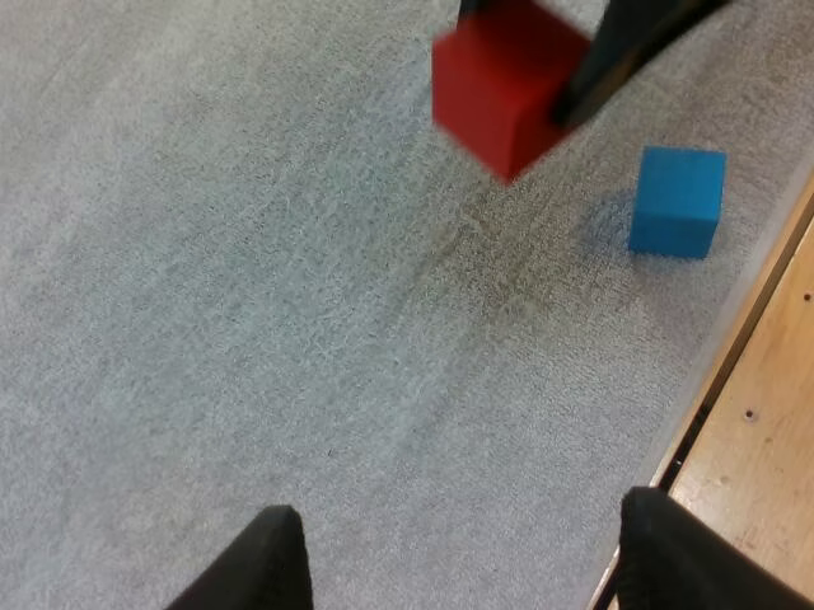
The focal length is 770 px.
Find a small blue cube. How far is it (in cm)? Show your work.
Pixel: (679, 200)
Edge pixels: (671, 257), (683, 148)
Span in the image = sqrt((683 - 671)^2 + (257 - 148)^2) = 110 px
Actual span: about 5.5 cm
Depth = focal length * actual span / span in the image = 770 * 5.5 / 110 = 38.5 cm
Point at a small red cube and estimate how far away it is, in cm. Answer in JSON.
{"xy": [506, 81], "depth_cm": 23.7}
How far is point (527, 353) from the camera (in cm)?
40.2
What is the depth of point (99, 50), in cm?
53.5
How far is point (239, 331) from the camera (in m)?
0.436
